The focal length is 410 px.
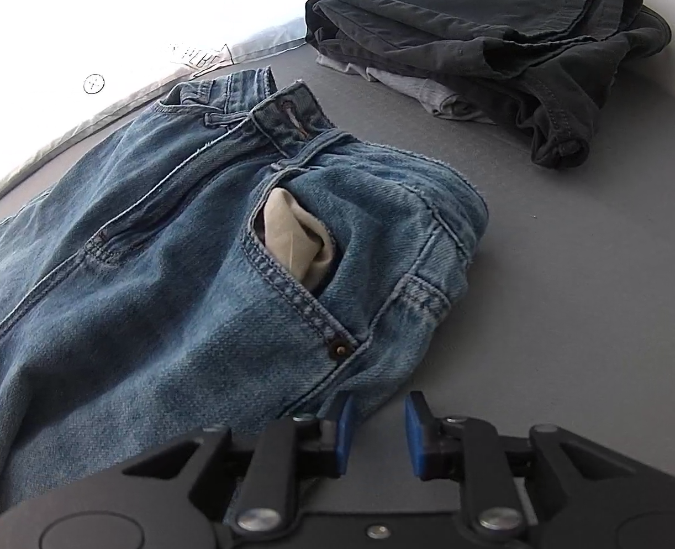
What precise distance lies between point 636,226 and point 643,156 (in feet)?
0.303

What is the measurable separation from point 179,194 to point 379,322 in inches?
5.43

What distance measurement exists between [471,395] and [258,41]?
48.9cm

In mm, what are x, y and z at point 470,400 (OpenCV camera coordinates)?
(54, 51, 155)

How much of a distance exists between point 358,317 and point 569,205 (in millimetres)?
158

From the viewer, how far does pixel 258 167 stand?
22.7cm

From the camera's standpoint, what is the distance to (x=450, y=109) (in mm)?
282

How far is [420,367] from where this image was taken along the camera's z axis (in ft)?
0.555

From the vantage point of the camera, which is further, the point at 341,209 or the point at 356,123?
the point at 356,123

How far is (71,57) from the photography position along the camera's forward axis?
1.197 ft

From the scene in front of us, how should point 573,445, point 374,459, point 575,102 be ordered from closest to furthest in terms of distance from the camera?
point 573,445
point 374,459
point 575,102

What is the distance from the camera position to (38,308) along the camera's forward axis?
0.184m

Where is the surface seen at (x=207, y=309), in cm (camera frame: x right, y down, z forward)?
(-5.6, 1.5, 16.7)

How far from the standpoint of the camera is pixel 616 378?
0.481ft

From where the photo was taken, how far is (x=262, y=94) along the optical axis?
32.1 cm

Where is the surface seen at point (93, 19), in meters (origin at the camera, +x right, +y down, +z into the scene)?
(-0.298, -0.302, 0.347)

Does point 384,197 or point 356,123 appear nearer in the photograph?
point 384,197

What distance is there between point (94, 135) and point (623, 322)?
1.794 feet

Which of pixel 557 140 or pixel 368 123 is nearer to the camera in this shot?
pixel 557 140

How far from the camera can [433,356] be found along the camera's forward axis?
0.172 m

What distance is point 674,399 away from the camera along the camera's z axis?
0.433 feet

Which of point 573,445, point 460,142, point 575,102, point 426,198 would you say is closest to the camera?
point 573,445

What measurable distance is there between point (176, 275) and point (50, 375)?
82mm
